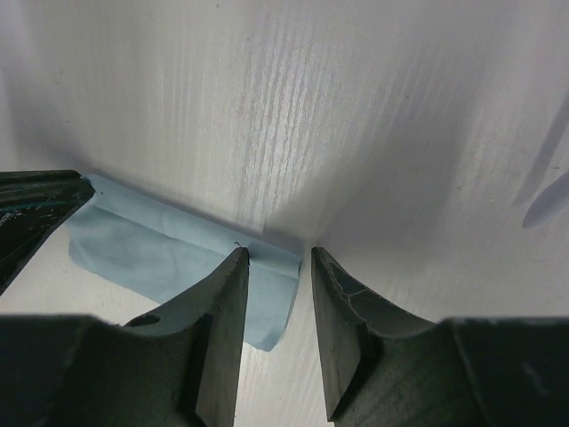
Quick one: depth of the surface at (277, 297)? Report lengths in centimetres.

Approximately 16.8 centimetres.

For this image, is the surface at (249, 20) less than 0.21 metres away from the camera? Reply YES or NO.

YES.

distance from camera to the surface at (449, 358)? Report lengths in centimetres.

Approximately 3.4 centimetres.

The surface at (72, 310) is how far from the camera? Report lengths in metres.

Approximately 0.235 metres.

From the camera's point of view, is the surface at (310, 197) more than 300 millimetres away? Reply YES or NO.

NO.

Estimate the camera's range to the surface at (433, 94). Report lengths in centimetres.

Approximately 11.3 centimetres.

